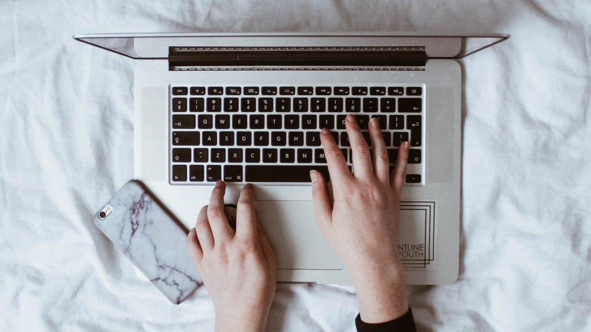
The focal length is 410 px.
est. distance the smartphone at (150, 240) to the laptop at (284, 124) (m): 0.195
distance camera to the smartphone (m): 0.451
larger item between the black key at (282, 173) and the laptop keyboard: laptop keyboard
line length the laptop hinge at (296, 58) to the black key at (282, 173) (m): 0.121
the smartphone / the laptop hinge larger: laptop hinge
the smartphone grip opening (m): 0.069
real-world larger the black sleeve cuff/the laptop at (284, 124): laptop
